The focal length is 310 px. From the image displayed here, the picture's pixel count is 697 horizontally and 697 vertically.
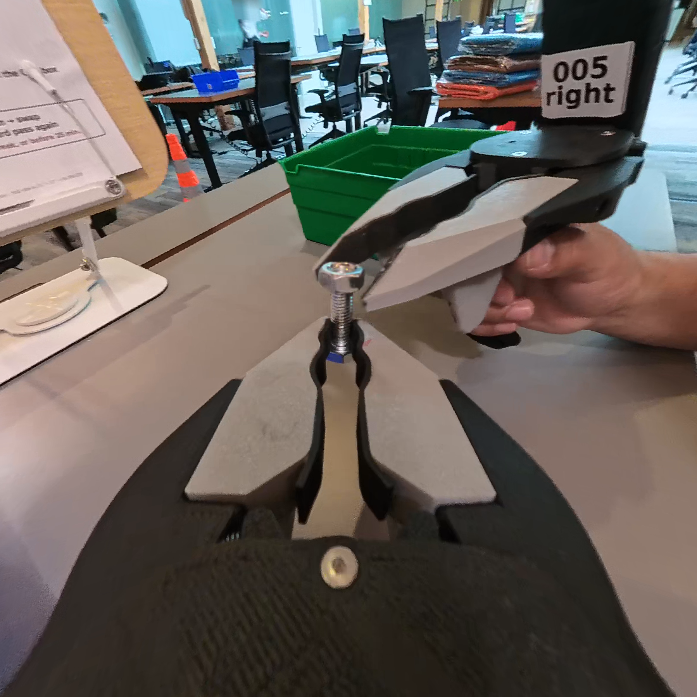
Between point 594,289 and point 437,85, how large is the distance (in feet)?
5.942

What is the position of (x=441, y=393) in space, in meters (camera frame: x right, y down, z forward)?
(0.027, 0.013, 0.090)

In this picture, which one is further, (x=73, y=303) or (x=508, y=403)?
(x=73, y=303)

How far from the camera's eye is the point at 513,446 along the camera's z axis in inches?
2.96

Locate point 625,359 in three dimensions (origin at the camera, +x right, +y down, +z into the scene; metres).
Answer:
(0.225, 0.009, 0.258)

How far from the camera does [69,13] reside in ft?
0.830

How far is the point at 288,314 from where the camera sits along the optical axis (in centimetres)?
33.2

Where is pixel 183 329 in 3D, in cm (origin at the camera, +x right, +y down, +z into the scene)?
(-17.5, -1.9, 32.7)

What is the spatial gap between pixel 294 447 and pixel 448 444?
0.037m

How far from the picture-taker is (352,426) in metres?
0.230

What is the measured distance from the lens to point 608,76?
0.145 m

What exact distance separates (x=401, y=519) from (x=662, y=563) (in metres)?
0.187

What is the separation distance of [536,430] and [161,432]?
275mm

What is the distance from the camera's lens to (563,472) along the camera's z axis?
0.647ft

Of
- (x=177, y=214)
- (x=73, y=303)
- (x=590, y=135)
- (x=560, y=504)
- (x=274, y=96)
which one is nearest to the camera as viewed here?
(x=560, y=504)

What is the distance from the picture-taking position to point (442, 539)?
0.061 meters

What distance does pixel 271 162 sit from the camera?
2926mm

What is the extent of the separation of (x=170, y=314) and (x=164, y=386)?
10.9 centimetres

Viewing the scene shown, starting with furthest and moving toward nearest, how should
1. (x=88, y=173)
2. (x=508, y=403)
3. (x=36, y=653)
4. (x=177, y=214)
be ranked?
(x=177, y=214), (x=88, y=173), (x=508, y=403), (x=36, y=653)

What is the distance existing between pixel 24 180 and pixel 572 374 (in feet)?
1.519

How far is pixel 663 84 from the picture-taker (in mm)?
4470

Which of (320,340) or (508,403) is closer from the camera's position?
(320,340)
